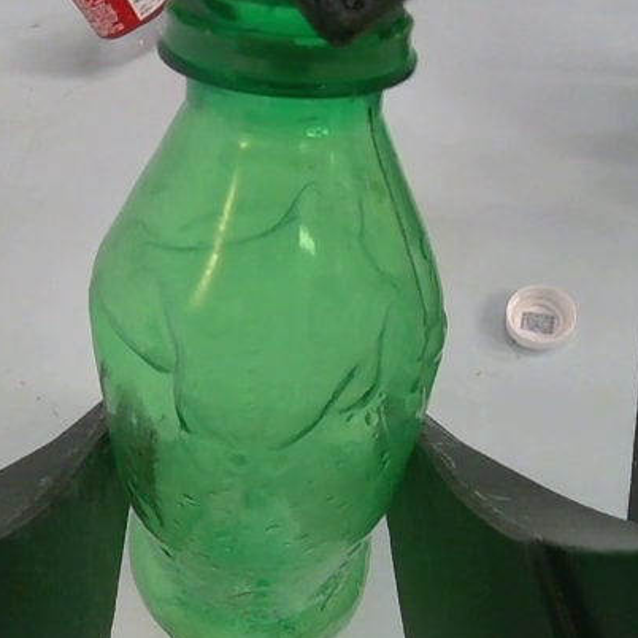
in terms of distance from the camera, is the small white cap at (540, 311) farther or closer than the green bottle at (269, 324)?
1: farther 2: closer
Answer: 1
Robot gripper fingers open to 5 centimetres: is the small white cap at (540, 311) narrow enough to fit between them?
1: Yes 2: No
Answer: 1
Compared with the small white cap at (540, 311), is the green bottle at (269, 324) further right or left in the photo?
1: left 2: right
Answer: 1
